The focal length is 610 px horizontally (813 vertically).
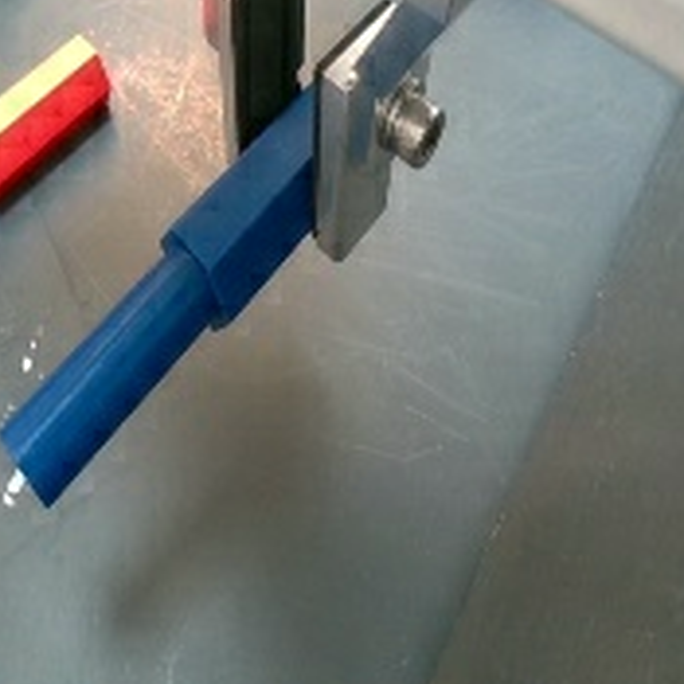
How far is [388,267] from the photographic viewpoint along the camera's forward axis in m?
0.216

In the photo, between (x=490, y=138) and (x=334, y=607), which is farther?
(x=490, y=138)

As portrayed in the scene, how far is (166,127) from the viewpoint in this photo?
232mm

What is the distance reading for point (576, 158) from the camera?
248mm

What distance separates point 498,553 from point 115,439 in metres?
0.112

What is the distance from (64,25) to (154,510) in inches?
6.85

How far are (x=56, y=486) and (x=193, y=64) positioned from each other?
16.6 centimetres

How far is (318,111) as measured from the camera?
0.128m

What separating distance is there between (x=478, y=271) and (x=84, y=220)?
0.142 m

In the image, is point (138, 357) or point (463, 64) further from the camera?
point (463, 64)

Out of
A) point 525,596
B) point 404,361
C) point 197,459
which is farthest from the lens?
point 404,361

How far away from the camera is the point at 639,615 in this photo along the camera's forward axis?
0.137m

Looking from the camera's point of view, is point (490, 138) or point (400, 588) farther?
point (490, 138)

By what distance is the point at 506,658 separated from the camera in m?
0.149

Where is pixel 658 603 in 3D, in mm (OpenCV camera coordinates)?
(65, 41, 136)

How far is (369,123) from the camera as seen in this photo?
0.127 meters

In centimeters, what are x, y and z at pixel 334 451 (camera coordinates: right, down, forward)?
(-0.3, 2.5, 18.7)

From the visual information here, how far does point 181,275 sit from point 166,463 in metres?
0.064

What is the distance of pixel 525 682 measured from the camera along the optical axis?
0.143m

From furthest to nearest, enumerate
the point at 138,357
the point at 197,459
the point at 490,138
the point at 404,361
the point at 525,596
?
the point at 490,138, the point at 404,361, the point at 197,459, the point at 525,596, the point at 138,357

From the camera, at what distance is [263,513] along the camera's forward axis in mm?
177

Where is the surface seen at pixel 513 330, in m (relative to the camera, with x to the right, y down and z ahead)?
(0.057, -0.003, 0.212)

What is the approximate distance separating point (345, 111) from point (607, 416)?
4.05 inches
